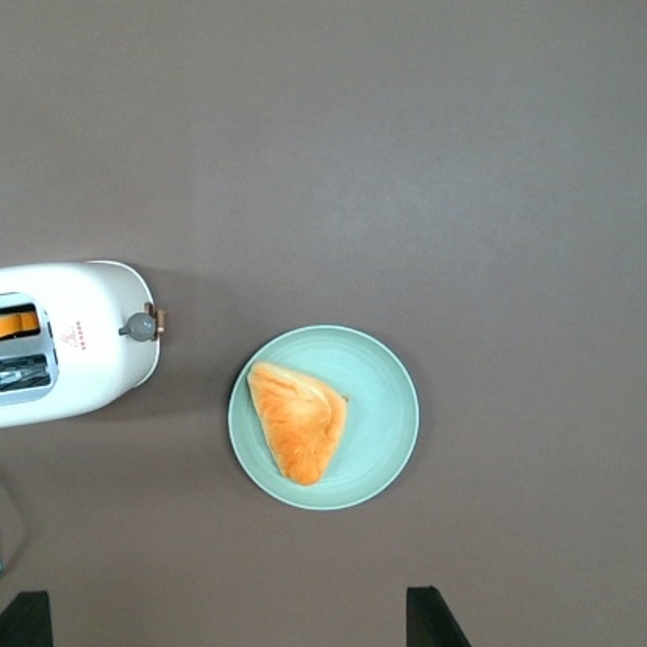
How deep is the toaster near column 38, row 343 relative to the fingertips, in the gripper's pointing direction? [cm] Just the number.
34.3
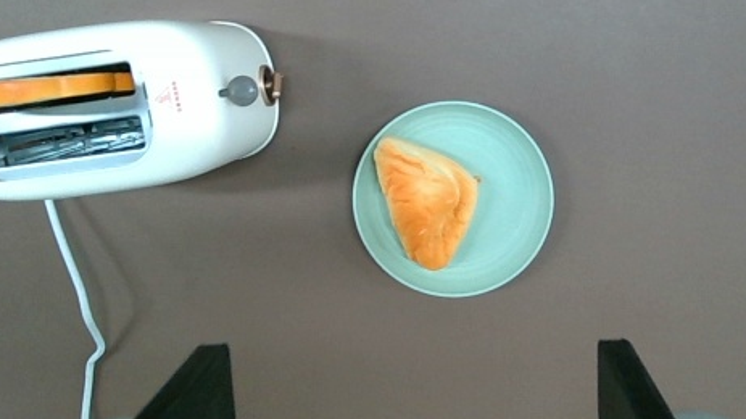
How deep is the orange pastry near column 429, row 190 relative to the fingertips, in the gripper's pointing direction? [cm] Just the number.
42.8
